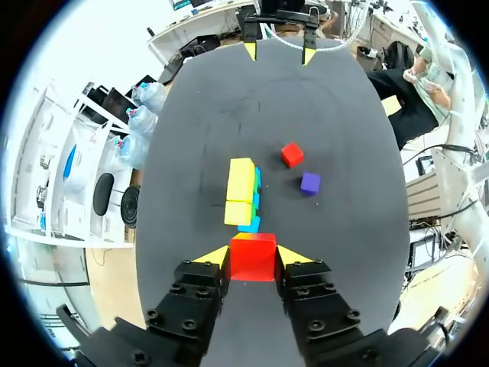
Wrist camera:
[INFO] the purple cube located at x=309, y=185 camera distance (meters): 0.260
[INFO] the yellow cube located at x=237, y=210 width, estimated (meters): 0.036
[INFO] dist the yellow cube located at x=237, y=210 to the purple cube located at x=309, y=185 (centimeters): 13.0
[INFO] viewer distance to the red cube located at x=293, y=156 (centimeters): 27.9
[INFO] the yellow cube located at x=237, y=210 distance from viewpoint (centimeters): 21.6
